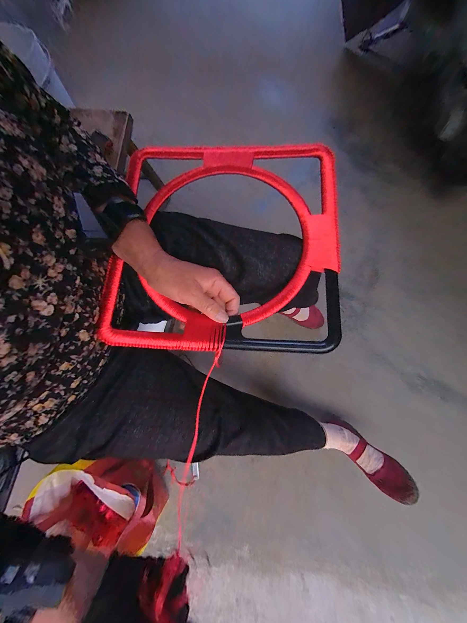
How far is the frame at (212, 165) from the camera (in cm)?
31.0
